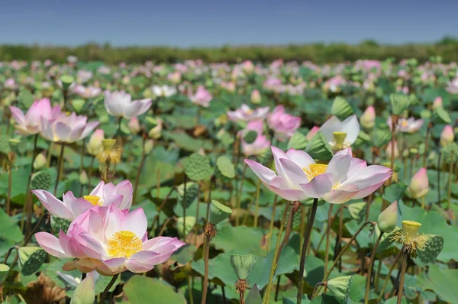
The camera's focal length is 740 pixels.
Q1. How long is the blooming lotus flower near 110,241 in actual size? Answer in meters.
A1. 0.282 meters.

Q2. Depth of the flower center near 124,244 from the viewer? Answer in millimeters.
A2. 1444 millimeters.

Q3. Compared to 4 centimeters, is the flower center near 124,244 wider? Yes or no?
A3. Yes.

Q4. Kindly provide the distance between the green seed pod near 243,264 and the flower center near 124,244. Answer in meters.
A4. 0.240 meters.

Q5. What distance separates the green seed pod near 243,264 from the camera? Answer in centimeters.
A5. 148.5 centimeters.

